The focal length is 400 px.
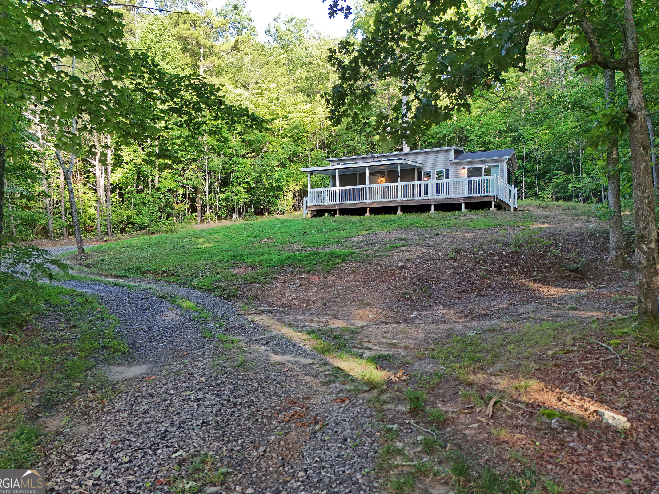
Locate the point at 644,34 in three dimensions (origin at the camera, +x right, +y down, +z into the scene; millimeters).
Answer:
(4879, -3291, 6251)

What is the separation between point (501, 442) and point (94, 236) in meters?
28.1

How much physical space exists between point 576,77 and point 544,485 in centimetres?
3340

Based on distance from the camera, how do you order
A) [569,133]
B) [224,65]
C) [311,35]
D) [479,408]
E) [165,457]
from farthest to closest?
[311,35] → [224,65] → [569,133] → [479,408] → [165,457]

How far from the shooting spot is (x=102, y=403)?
3.91m

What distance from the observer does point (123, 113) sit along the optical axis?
4.48 meters

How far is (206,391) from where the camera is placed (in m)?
4.16

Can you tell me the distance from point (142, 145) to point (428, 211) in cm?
1712

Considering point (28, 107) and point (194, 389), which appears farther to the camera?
point (28, 107)

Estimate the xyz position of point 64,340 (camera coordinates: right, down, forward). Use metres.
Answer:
(-3.71, 1.30, 5.52)

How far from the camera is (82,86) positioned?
13.4 ft

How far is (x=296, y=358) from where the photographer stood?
5.20 metres

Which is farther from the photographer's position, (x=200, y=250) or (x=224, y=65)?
(x=224, y=65)

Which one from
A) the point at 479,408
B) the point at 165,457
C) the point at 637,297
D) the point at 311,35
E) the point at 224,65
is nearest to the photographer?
the point at 165,457

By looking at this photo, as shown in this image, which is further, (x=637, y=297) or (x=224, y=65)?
(x=224, y=65)

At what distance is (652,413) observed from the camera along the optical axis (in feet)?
10.4

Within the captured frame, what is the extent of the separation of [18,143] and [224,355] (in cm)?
431

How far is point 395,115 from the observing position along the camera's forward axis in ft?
13.5

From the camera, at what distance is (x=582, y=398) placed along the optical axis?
348 centimetres

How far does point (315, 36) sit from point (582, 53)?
41996 millimetres

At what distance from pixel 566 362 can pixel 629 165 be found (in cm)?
791

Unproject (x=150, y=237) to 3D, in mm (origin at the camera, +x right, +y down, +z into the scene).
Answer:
(-9511, -508, 20998)

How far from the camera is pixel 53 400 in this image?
3939mm
